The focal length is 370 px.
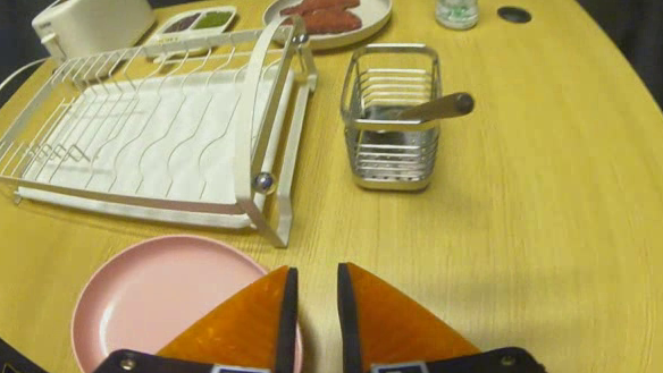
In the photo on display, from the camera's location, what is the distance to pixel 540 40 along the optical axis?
1.372 feet

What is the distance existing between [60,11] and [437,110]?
0.580m

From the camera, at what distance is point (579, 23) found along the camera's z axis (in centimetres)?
43.2

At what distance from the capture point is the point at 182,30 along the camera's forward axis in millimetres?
569

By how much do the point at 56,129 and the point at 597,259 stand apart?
2.211 ft

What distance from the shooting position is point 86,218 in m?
0.340

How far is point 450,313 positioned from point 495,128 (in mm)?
210

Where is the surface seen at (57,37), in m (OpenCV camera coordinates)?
(-0.445, -0.252, 0.432)

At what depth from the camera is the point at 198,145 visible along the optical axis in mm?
379

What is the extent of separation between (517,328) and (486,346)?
0.025 metres

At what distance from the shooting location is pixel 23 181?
11.99 inches

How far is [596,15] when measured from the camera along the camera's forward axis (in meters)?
0.572

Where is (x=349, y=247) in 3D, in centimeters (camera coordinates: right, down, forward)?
(1.4, 5.5, 28.5)

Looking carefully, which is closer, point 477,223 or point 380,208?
point 477,223

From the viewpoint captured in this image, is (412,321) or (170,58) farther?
(170,58)

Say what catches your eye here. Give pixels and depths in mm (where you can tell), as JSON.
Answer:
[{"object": "table", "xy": [556, 212], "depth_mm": 268}, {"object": "dish rack", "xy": [148, 129], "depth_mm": 411}, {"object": "pink plate", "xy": [148, 291], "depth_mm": 268}, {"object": "basket", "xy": [387, 107]}]

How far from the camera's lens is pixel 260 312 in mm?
110

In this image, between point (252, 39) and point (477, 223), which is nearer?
point (477, 223)
